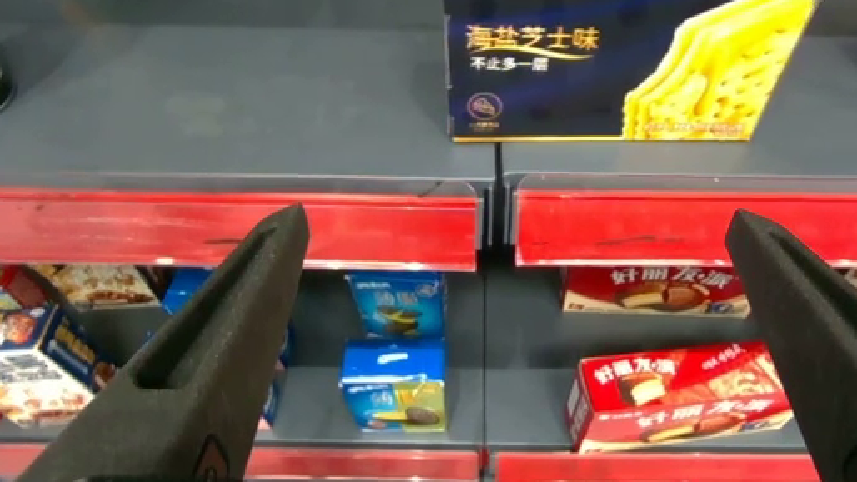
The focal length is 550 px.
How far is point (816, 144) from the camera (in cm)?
28.1
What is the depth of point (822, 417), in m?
0.09
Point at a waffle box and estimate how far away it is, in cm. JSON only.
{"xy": [624, 40], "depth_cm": 23.7}
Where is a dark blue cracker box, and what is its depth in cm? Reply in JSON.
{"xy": [397, 294], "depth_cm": 58.8}
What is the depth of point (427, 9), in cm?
36.8
